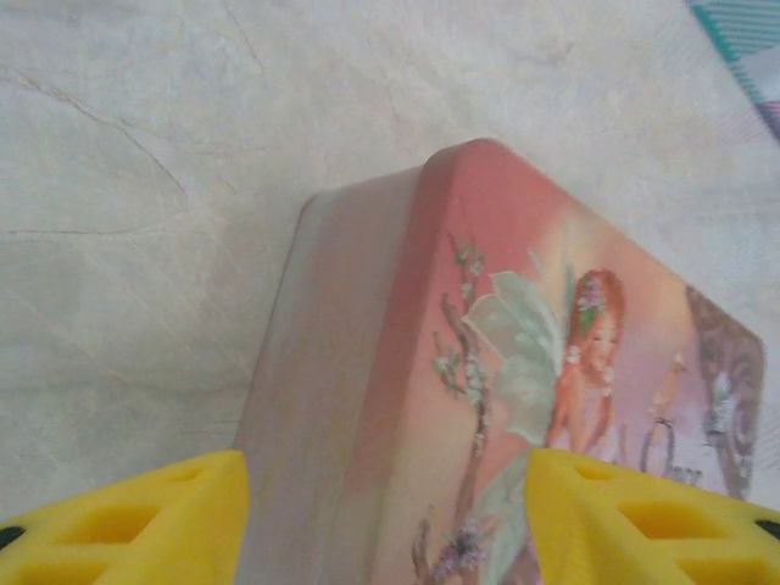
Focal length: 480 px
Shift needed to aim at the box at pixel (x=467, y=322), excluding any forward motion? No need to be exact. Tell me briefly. 2 cm right and 2 cm up, roughly.
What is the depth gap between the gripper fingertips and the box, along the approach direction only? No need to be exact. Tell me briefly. About 3 cm.
